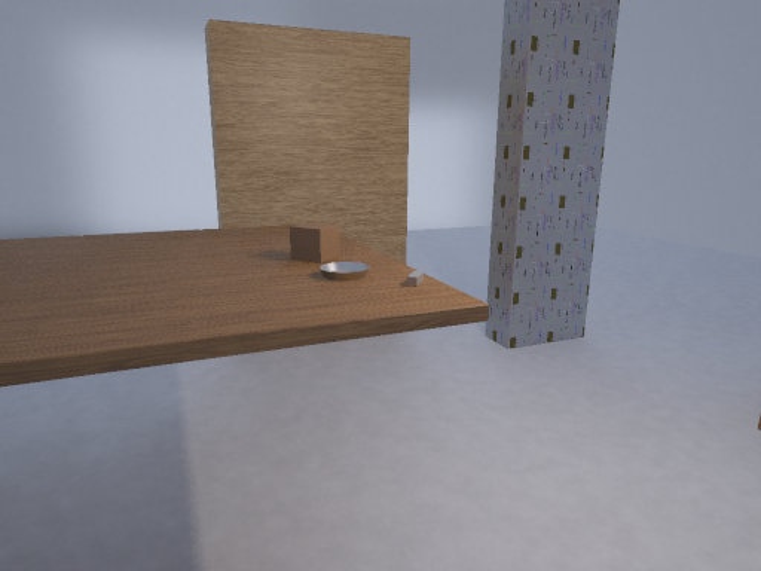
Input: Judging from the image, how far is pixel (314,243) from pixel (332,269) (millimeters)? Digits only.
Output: 109
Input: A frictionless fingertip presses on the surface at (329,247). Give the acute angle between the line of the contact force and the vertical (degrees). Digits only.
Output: 90
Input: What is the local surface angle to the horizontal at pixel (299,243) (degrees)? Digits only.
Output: 90
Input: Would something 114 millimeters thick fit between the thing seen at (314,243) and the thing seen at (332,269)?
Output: No
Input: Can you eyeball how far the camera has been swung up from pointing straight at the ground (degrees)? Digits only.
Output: 75
